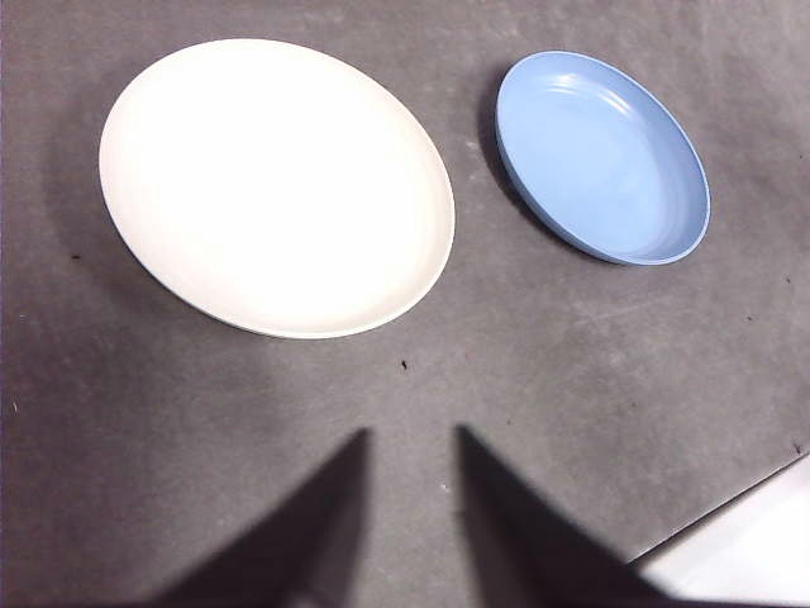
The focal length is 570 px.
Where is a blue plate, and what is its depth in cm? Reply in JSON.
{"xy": [601, 151], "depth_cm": 48.9}
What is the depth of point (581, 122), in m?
0.494
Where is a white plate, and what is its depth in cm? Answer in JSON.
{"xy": [272, 183], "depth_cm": 35.3}
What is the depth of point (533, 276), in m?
0.409
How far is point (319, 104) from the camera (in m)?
0.388
